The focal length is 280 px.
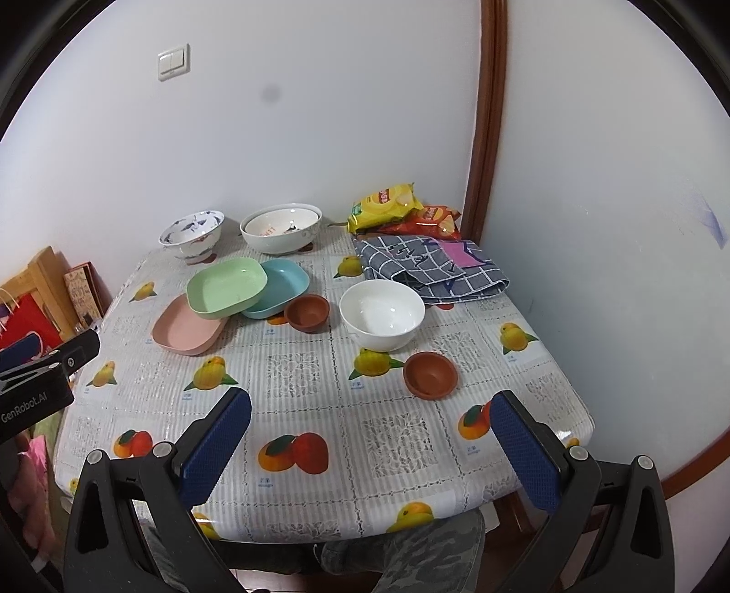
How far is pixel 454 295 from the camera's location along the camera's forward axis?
0.489m

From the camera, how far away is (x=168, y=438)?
0.273 metres

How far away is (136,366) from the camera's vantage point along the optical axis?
1.147ft

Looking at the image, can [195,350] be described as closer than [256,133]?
Yes

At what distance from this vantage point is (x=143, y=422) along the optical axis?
28.1cm

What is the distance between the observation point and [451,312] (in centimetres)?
47.8

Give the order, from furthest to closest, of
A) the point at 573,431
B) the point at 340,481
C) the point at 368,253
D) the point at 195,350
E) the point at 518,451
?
the point at 368,253 → the point at 195,350 → the point at 573,431 → the point at 340,481 → the point at 518,451

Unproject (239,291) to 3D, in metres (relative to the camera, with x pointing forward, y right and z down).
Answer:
(0.449, -0.227, -0.034)

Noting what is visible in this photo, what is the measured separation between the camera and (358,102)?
21.52 inches

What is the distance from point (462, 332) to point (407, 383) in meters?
0.157

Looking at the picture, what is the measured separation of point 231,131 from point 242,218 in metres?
0.244

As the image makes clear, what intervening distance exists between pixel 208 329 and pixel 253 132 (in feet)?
1.581

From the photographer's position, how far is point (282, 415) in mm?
323

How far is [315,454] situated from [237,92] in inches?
29.45

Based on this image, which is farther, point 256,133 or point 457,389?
point 256,133

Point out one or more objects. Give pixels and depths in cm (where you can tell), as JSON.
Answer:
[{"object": "tablecloth", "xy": [319, 410], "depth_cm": 33.3}, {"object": "white ceramic bowl", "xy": [382, 314], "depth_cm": 44.8}, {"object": "green square plastic plate", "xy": [226, 287], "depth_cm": 45.6}, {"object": "white wall switch", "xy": [173, 62]}]

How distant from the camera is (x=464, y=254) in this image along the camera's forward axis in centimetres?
55.3

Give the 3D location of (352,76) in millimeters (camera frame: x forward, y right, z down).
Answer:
(499, -43, -560)
